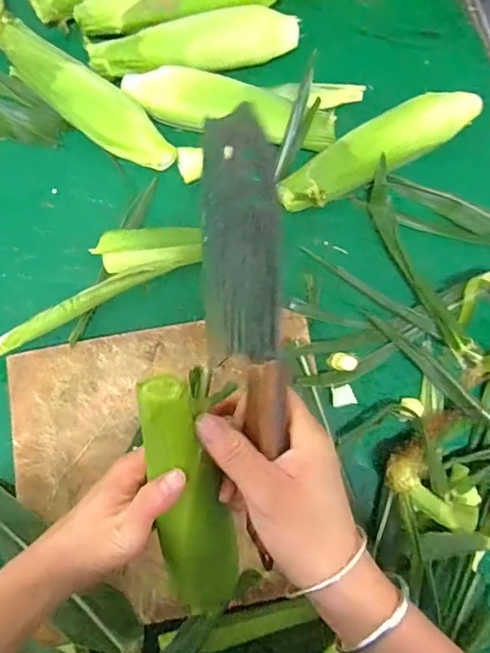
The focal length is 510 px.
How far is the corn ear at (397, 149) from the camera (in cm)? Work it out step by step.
Endpoints: (281, 201), (479, 95)
True size: about 23.9 cm
Size in pixels = sqrt((479 - 281)^2 + (201 - 95)^2) = 225 px
Depth = focal length * true size / size in pixels = 510 * 23.9 / 225 = 54.2 cm
